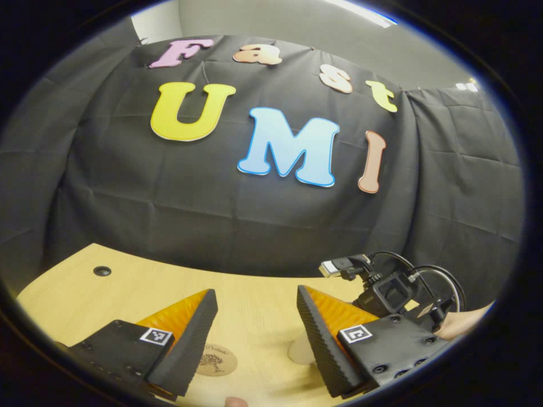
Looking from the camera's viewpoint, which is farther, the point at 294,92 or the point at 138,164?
the point at 294,92

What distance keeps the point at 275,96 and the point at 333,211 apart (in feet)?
2.164

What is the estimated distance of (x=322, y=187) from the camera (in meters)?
0.769

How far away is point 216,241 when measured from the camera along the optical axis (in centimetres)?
69.7

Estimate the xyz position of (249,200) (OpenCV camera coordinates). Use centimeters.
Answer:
(-8.8, -1.2, 71.4)

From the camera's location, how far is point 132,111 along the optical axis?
57.0cm

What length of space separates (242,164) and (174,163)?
285mm

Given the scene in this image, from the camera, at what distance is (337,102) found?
0.762 m

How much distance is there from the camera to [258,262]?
73.6 centimetres

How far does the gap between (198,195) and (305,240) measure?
1.643ft

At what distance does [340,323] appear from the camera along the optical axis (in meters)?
0.079

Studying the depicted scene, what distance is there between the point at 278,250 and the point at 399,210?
0.759m

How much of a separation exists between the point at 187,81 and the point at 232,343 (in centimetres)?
113.0

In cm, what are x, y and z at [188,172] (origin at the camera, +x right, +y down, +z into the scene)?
(-33.2, -14.6, 66.0)

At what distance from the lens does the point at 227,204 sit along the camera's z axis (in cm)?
69.9

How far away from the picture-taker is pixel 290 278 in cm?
65.1

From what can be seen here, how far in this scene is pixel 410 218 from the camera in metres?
0.906

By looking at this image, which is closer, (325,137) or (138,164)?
(138,164)

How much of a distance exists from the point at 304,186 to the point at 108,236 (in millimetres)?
967

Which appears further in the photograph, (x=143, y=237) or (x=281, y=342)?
(x=143, y=237)

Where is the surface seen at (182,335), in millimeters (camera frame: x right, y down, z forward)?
(-45, 80, 62)
